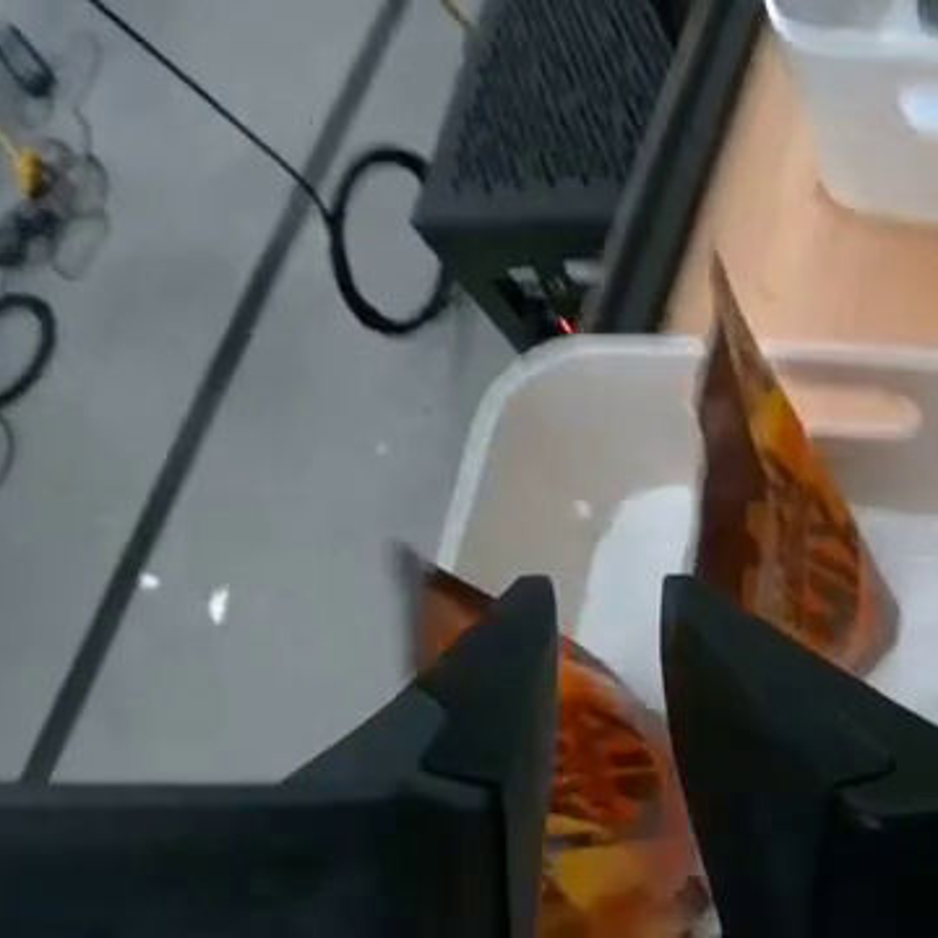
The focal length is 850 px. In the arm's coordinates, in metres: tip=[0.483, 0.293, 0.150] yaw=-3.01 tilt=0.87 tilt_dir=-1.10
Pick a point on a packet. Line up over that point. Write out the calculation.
Packet: pixel (762, 457)
Where the gripper would land: (765, 763)
Gap right in the image ≈ 0.019 m
Gap up in the image ≈ 0.038 m
Image right, in the arm's axes = (cos(yaw), sin(yaw)) = (cos(-3.01), sin(-3.01)) = (-0.991, -0.131)
Image up, in the arm's axes = (-sin(yaw), cos(yaw)) = (0.131, -0.991)
Move = gap right × image right + gap up × image up = 0.019 × (-0.991, -0.131) + 0.038 × (0.131, -0.991) = (-0.014, -0.040) m
New position = tip + move = (0.483, 0.293) + (-0.014, -0.040) = (0.469, 0.253) m
Length of the move = √((-0.014)² + (-0.040)²) = 0.042 m
Lined up already (within 0.02 m)? 0.042 ≥ 0.02, so no
